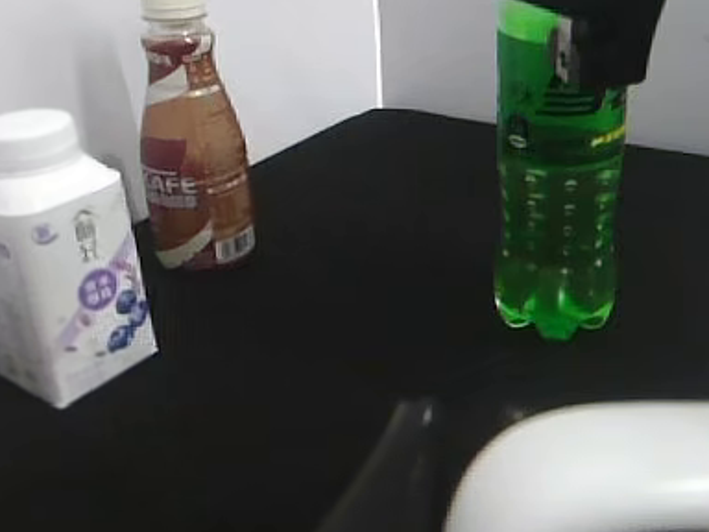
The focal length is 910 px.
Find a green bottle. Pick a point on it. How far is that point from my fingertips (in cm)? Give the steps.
Where the fingertips would meet: pixel (464, 465), depth ≈ 12.0 cm
Green bottle: pixel (564, 132), depth ≈ 43.2 cm
Ahead = object depth − fingertip depth = 43.2 − 12.0 = 31.2 cm
Right of the fingertips ≈ 5.3 cm
Down from the fingertips ≈ -7.7 cm
Straight-line distance = √(ahead² + right² + down²) = √(31.2² + 5.3² + (-7.7)²) = 32.6 cm
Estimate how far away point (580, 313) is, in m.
0.475
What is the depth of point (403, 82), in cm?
82.7
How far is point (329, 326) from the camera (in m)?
0.486
